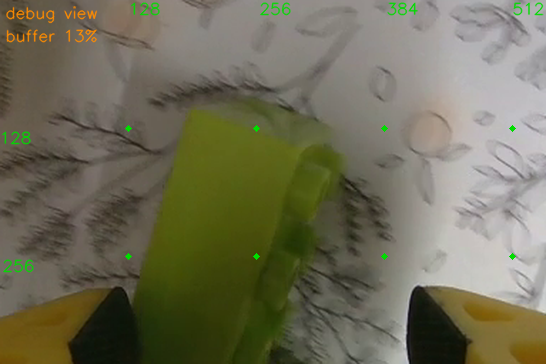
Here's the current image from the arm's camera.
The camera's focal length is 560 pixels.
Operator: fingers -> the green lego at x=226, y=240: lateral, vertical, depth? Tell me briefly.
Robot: Head 0.7 centimetres to the left, 1.4 centimetres up and 0.2 centimetres forward.
